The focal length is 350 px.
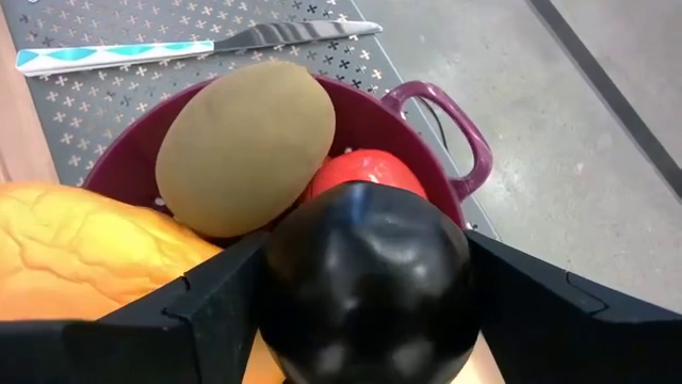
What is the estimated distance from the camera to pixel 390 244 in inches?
2.89

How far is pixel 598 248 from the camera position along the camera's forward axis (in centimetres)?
117.1

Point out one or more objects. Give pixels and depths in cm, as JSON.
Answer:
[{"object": "red ball", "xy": [362, 170], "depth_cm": 12.6}, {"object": "olive-green fruit", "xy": [245, 144], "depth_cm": 11.1}, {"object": "purple colander bowl", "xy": [401, 120], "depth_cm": 14.0}, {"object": "orange fruit", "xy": [86, 251], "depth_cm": 9.1}, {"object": "knife", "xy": [182, 45], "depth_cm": 22.1}, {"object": "grey stand", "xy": [160, 21], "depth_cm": 23.0}]

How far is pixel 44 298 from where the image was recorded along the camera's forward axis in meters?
0.09

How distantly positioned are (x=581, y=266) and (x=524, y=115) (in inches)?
22.12

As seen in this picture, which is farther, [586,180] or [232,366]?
[586,180]

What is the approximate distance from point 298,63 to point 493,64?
52.99 inches

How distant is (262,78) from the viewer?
12.1 cm

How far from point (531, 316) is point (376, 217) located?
3.8 centimetres

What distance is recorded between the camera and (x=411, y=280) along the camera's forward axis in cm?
7.1

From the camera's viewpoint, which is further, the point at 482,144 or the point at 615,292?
the point at 482,144

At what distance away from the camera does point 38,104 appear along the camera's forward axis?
217 mm

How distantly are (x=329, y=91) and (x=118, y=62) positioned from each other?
0.16m

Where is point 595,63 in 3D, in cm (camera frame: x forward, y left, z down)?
(134.4, -100.5, -49.4)

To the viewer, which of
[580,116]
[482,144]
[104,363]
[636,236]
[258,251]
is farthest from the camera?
[580,116]

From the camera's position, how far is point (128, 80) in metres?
0.22

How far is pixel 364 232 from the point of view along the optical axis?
0.07 meters

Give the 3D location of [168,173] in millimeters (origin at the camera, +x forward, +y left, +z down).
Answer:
(113, 55, -5)
